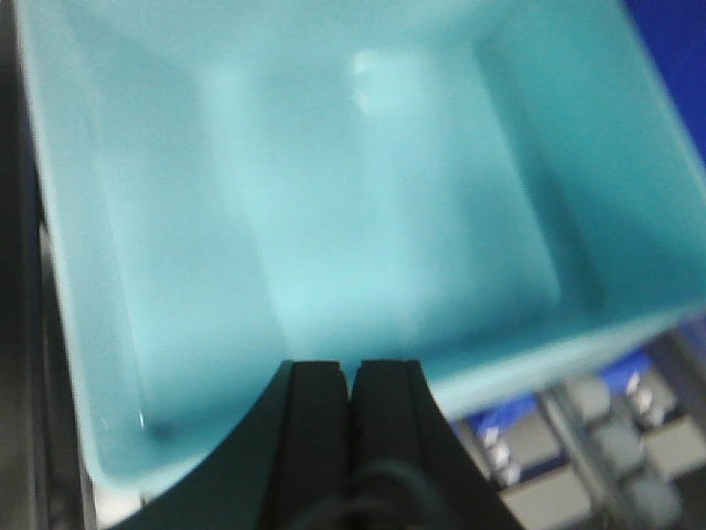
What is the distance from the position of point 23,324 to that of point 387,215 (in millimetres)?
208

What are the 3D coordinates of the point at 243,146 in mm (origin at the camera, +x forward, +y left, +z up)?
(332, 59, 57)

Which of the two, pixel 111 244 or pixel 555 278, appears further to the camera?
pixel 555 278

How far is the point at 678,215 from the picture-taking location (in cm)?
28.2

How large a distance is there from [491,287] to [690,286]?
10.3 centimetres

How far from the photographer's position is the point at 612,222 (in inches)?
12.57

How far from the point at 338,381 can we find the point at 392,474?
0.083 feet

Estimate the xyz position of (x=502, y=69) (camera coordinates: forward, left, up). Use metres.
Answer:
(0.371, -0.110, 0.116)

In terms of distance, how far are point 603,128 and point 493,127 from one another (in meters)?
0.08

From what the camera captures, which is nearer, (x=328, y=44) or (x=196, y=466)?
(x=196, y=466)

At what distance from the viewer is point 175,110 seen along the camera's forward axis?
318 mm

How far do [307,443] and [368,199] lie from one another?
264 mm

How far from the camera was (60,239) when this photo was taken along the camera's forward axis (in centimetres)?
19.7

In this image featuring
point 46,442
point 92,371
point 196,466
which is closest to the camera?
point 196,466

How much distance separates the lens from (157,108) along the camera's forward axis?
31.1 cm

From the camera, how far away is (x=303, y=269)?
1.038ft

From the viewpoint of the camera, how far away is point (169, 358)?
0.28m

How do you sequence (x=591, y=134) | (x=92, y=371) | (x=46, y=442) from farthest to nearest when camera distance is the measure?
1. (x=591, y=134)
2. (x=46, y=442)
3. (x=92, y=371)

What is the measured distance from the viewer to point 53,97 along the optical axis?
22.7 centimetres

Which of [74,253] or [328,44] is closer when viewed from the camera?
[74,253]

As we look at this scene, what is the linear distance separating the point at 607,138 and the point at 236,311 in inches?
9.01

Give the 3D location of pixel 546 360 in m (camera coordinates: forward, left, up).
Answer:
(0.220, -0.083, -0.049)

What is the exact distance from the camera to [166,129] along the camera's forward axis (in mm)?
313
